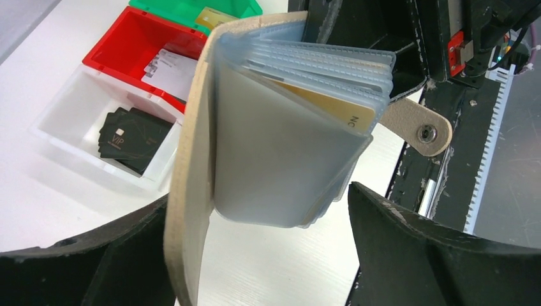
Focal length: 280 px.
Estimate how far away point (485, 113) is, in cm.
45.2
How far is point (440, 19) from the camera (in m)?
0.106
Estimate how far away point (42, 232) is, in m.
0.402
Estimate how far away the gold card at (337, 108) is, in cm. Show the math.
Physical span ~ 3.5 cm
Edge pixels: (280, 86), (371, 122)
Span in the image = sqrt((371 - 280)**2 + (122 - 86)**2) = 98 px
Distance from the camera = focal length * physical span / span in the image = 280 * 3.5 / 98 = 10.0 cm
